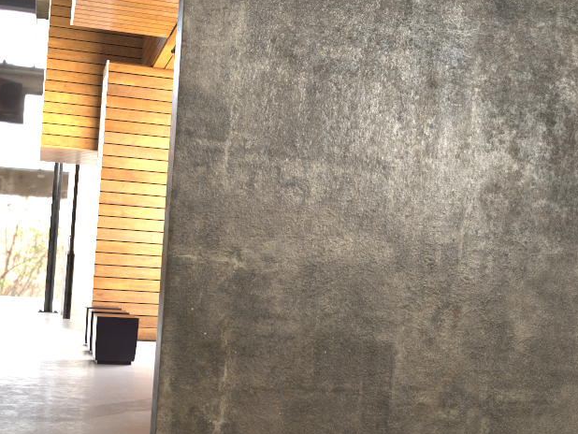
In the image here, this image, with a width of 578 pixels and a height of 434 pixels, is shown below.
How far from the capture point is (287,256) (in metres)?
3.21

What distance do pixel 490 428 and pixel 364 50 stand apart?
1.63 metres

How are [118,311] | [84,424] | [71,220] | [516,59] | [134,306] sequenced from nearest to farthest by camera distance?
[516,59], [84,424], [118,311], [134,306], [71,220]

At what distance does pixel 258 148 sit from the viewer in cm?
320

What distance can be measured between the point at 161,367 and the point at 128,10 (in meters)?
4.96

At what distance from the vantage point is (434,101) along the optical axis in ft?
11.3

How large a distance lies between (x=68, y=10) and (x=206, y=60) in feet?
25.3

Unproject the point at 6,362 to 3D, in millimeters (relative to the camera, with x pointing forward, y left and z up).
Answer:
(6393, 2219, -1141)

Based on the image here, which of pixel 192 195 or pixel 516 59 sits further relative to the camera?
pixel 516 59

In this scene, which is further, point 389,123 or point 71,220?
point 71,220

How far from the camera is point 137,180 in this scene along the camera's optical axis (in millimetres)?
9166

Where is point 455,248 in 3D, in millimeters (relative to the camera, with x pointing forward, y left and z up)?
(3421, -678, -129)

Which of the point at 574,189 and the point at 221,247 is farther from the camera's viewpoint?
the point at 574,189

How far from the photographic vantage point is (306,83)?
3272 millimetres

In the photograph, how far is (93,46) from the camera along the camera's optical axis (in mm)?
10267

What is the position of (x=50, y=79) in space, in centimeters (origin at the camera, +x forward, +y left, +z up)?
(1011, 293, 169)

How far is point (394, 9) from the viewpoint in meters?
3.40

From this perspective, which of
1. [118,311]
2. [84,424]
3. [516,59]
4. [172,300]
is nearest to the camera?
[172,300]

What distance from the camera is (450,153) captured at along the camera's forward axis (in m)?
3.44

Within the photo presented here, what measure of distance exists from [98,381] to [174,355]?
2842 millimetres

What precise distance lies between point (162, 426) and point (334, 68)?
1.54 m

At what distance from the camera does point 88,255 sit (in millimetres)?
13062

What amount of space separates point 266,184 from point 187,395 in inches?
33.5
